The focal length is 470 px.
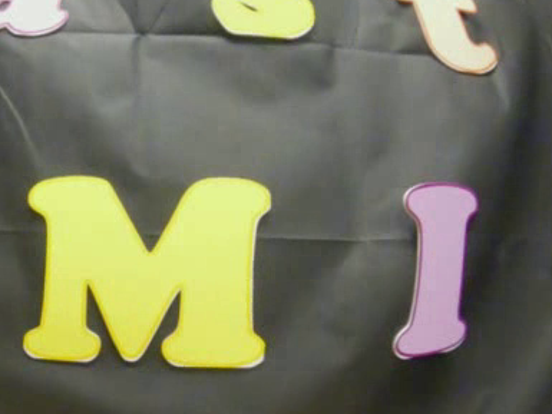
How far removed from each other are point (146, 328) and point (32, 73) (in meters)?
0.51

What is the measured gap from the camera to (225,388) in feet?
2.04

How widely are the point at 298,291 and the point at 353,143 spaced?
11.56 inches

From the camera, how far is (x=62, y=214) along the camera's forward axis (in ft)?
2.06

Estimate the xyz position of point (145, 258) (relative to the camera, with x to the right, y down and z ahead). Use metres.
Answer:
(-0.187, 0.085, 0.640)

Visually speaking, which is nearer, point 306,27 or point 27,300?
point 27,300

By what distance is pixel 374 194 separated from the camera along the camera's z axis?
76.4 centimetres

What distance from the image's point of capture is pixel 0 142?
0.63m

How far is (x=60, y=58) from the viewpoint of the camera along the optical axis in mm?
690

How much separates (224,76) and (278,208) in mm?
267

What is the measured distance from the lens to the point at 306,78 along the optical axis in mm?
799

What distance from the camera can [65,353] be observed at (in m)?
0.58

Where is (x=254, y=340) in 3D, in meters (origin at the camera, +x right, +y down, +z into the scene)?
(-0.023, 0.216, 0.650)

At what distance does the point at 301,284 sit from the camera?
0.69 metres

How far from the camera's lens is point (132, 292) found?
62.3cm

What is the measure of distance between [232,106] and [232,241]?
25.1cm

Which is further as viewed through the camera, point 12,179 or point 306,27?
point 306,27

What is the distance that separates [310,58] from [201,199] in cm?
37.5

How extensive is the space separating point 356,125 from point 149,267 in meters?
0.45

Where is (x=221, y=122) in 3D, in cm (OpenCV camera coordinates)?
(-8.1, -15.2, 72.9)
